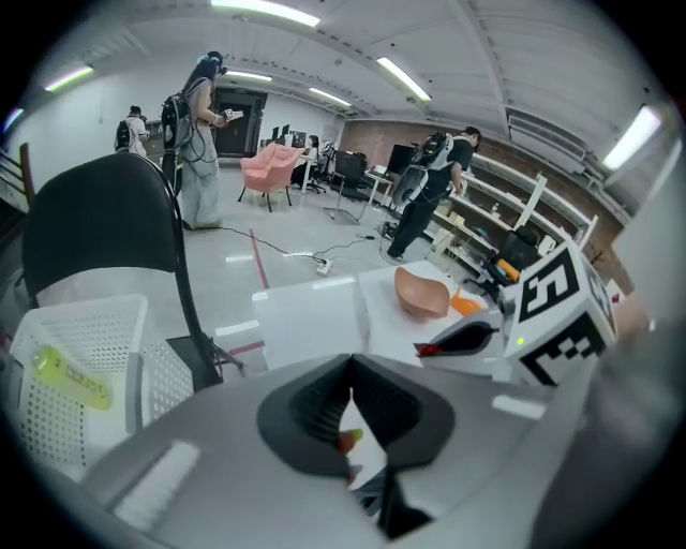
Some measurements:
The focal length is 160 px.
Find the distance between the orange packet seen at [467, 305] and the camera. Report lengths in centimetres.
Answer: approximately 60.6 cm
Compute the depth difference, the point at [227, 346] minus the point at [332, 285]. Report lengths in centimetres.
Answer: approximately 9.3 cm
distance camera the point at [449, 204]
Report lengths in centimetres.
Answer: approximately 253.5 cm
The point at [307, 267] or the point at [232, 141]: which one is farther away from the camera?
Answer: the point at [232, 141]
